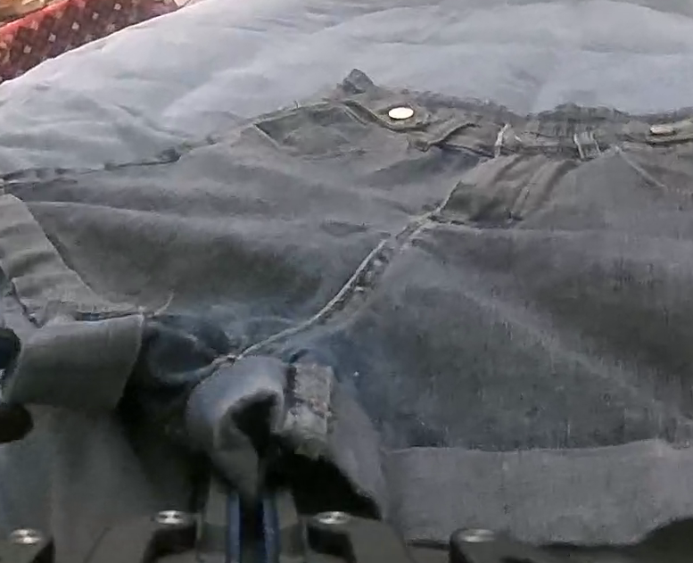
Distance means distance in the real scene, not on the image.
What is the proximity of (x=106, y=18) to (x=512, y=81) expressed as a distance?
4.492 feet

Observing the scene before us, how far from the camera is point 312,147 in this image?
42.5 cm

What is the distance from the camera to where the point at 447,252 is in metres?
0.278

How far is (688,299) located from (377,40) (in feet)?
1.751

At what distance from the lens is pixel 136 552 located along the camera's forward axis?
8.3cm

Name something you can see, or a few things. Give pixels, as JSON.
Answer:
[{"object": "blue duvet", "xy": [271, 45]}]

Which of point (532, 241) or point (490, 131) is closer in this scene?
point (532, 241)

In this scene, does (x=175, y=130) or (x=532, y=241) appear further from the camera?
(x=175, y=130)

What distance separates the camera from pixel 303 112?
1.555ft

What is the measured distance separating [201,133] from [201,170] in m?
0.087

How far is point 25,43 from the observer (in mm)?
1321

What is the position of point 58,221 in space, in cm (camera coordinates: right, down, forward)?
(-16.2, -3.6, 34.9)

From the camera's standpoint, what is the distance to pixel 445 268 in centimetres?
26.7

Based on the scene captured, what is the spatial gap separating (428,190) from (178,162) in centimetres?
18.0

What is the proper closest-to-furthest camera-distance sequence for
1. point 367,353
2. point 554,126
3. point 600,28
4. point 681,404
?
point 681,404 → point 367,353 → point 554,126 → point 600,28

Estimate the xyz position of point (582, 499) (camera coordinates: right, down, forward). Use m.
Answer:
(0.065, 0.057, 0.163)

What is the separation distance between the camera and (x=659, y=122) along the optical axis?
0.382 meters

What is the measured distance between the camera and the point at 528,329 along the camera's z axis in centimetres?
23.1
